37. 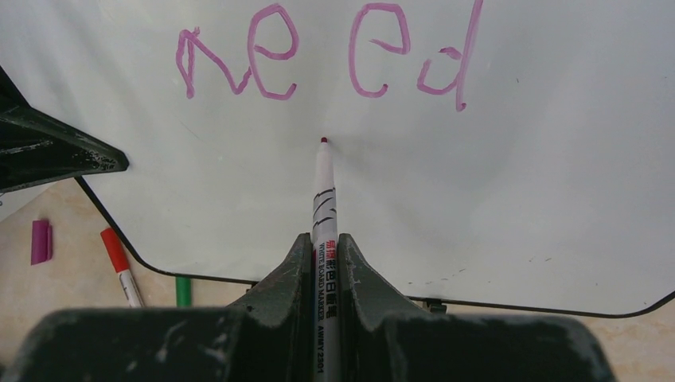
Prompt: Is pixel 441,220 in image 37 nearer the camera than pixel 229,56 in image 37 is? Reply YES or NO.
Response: NO

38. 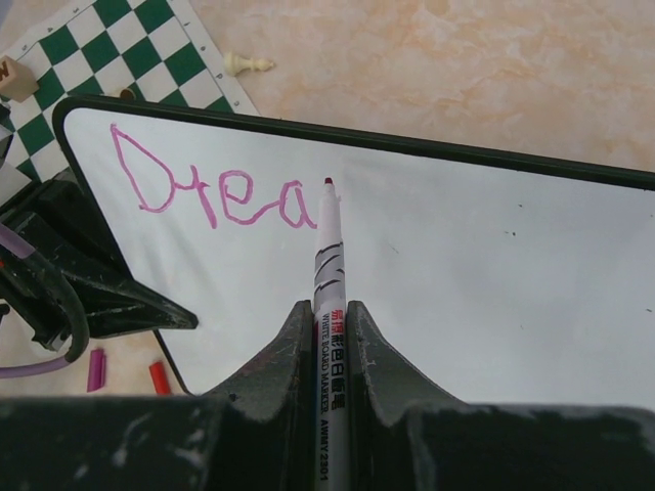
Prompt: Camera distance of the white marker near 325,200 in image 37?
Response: Somewhere near 14.4 cm.

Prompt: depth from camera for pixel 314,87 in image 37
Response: 15.4 cm from the camera.

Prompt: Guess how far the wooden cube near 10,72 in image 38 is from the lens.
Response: The wooden cube near 10,72 in image 38 sits about 47.7 cm away.

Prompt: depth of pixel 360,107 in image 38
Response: That's 42.6 cm.

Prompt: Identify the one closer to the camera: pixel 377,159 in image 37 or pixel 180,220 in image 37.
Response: I'd say pixel 377,159 in image 37.

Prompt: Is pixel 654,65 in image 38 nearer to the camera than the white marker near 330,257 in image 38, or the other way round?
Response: That would be the white marker near 330,257 in image 38.

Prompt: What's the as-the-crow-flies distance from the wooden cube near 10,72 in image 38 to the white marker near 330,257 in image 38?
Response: Approximately 50.9 cm.

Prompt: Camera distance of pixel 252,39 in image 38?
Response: That's 45.6 cm.

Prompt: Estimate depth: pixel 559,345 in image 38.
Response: Roughly 23.2 cm from the viewpoint.

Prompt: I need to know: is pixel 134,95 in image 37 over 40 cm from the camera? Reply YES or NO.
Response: NO

